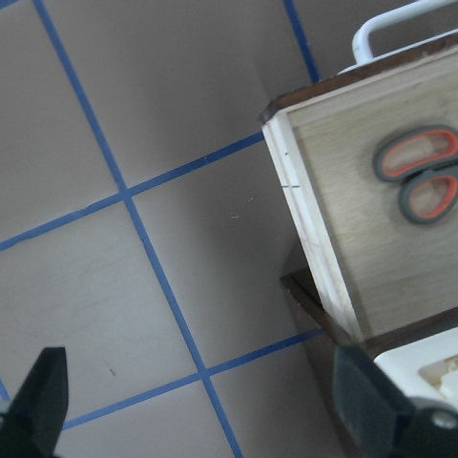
The lateral shift required before the jaws line up with the scissor handle located at [429, 147] is 211 millimetres to the right.
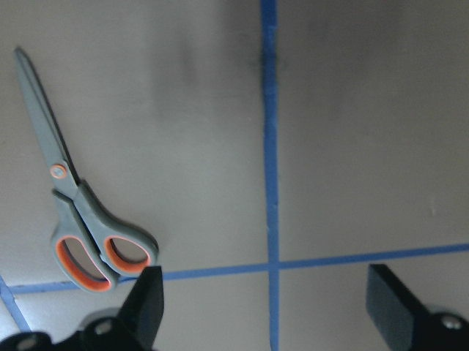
The lateral shift required before the jaws line up with the handle located at [70, 228] is 147 millimetres to the left.
